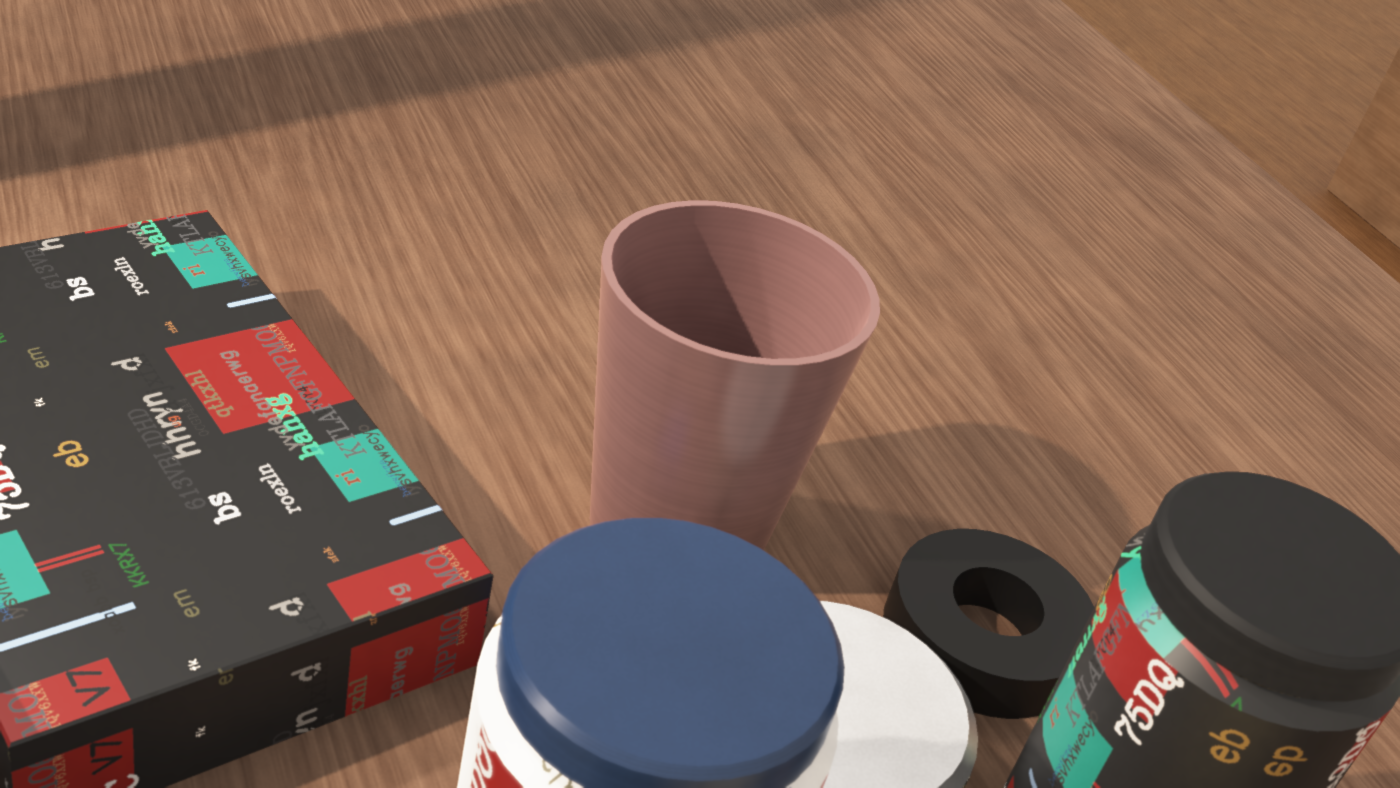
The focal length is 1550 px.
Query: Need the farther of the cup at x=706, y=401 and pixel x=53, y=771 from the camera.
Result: The cup at x=706, y=401.
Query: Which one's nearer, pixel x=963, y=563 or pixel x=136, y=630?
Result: Pixel x=136, y=630.
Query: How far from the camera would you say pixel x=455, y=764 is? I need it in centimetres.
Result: 45.2 cm.
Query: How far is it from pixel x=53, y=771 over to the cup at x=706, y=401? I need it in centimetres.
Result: 20.2 cm.
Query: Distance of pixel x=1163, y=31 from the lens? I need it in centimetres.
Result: 313.3 cm.
